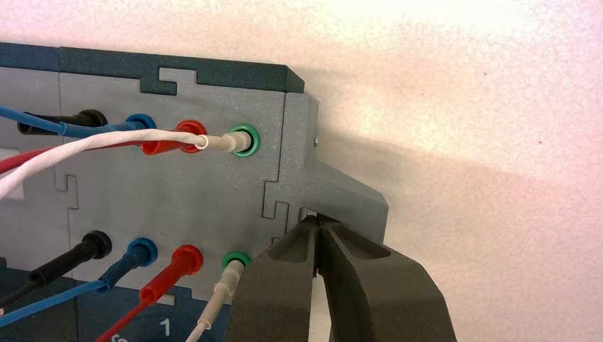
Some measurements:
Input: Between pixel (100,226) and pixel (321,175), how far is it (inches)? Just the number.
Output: 4.2
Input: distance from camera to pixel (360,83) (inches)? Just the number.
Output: 6.0
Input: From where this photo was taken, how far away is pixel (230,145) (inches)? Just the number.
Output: 4.3
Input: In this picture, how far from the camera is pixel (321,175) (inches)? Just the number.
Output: 5.1
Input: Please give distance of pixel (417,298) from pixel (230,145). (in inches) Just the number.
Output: 3.0
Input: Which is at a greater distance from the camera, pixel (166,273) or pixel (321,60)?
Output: pixel (321,60)
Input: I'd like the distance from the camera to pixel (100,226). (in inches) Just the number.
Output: 5.6
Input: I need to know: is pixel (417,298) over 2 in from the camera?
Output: Yes
